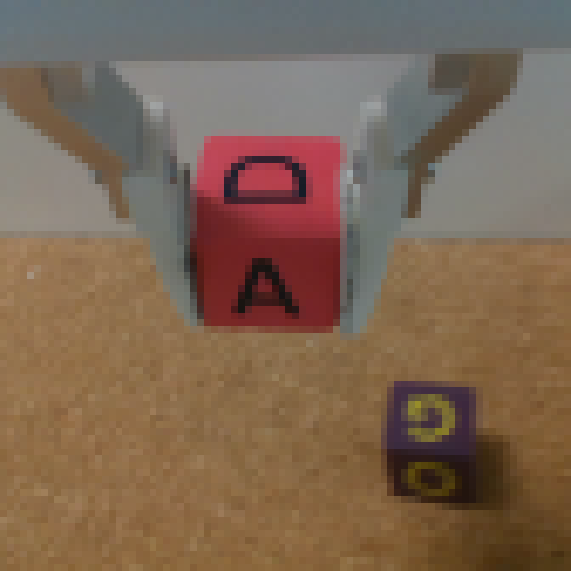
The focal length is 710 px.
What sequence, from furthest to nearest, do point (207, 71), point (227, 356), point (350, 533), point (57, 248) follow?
point (57, 248)
point (207, 71)
point (227, 356)
point (350, 533)

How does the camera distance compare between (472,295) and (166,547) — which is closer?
(166,547)

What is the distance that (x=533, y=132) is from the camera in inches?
14.33

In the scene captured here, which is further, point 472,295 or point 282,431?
point 472,295

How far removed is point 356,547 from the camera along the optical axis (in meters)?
0.280

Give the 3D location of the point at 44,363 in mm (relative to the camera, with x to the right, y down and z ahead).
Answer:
(-131, 41, 379)

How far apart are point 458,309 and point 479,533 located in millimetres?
120

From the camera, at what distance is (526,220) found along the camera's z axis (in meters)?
0.392

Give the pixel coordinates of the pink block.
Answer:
[268, 234]

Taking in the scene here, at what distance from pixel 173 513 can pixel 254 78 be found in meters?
0.232

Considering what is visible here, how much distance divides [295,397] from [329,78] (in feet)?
0.572

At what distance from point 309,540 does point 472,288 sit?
0.519 feet

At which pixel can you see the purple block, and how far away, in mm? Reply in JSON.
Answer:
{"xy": [431, 431], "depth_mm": 279}

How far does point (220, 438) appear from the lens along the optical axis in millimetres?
326

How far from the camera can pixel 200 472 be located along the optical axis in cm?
31.4

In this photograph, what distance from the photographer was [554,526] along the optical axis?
275 millimetres

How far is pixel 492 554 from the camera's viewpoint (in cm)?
27.1

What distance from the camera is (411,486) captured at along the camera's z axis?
287mm

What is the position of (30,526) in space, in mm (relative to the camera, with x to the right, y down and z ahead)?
(-112, 103, 309)
